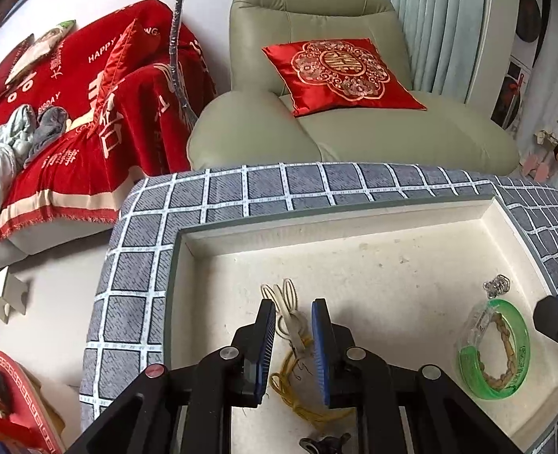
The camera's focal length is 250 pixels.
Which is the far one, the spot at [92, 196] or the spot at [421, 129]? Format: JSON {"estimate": "spot at [92, 196]"}
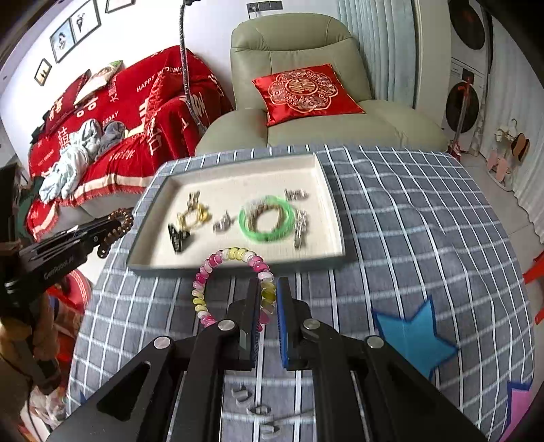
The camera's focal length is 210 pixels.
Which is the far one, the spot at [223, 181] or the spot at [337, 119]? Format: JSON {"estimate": "spot at [337, 119]"}
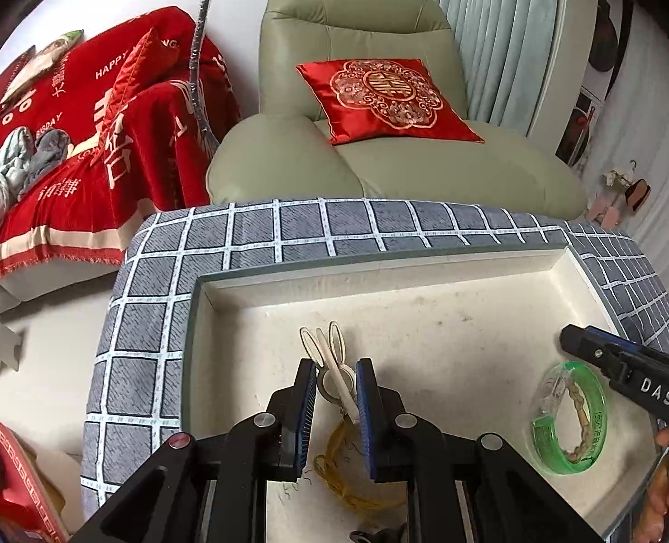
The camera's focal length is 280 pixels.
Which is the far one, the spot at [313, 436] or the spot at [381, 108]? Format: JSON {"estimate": "spot at [381, 108]"}
